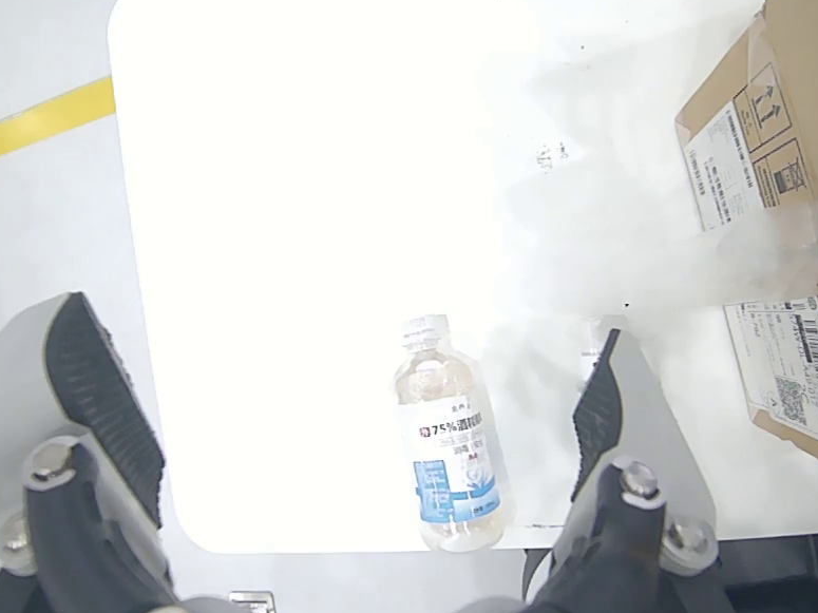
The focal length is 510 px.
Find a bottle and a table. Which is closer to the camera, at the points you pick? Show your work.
Bottle: at (453, 446), depth: about 36.9 cm
Table: at (334, 97), depth: about 45.6 cm
Compare the depths: 36.9 < 45.6
Answer: bottle
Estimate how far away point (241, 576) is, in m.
1.17
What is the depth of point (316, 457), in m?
0.47
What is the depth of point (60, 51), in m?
1.35
